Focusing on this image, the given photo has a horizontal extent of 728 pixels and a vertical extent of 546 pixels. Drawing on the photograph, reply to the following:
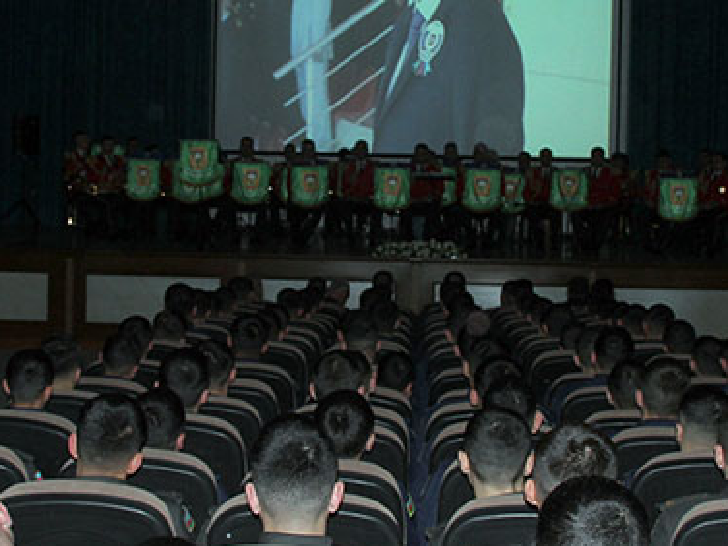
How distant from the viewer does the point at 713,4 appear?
56.8ft

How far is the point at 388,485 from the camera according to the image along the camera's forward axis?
4.02 m

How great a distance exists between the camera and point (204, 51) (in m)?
17.2

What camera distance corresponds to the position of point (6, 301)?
468 inches

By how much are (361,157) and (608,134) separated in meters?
3.77

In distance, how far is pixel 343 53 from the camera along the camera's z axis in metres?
16.6

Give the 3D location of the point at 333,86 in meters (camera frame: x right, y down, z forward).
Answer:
(-0.32, -1.96, 16.60)

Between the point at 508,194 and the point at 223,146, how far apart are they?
442 centimetres

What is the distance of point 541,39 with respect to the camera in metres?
16.5

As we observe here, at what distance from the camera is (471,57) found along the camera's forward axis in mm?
16428

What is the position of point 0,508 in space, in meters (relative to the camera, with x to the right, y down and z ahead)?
(-0.71, 0.46, 3.10)

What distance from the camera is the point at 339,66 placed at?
1657 centimetres

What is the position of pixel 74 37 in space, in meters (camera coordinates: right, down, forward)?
(-3.21, -2.61, 17.55)

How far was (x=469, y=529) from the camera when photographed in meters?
3.60

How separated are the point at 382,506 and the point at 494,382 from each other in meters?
1.62

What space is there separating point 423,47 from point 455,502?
1238 centimetres

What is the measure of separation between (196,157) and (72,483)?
10.2 meters

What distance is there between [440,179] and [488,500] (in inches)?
396
